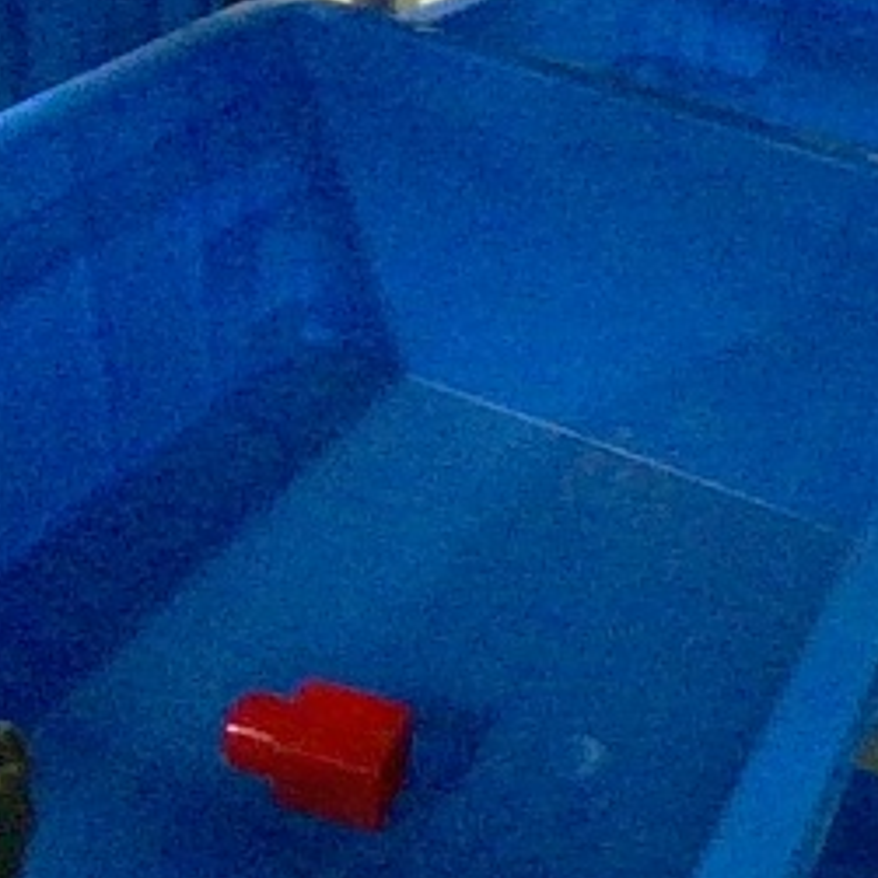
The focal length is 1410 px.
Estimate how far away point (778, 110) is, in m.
0.996
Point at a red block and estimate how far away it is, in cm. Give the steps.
Pixel: (320, 746)
Opposite edges: (223, 721), (408, 773)
Apparent size = √((408 − 223)² + (773 − 721)²) = 192 px
Actual size ≈ 6.2 cm
Depth = focal length × actual size ÷ apparent size = 1410 × 6.2 ÷ 192 = 45.5 cm
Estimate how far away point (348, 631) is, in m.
0.529
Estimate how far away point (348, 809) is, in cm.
45.3
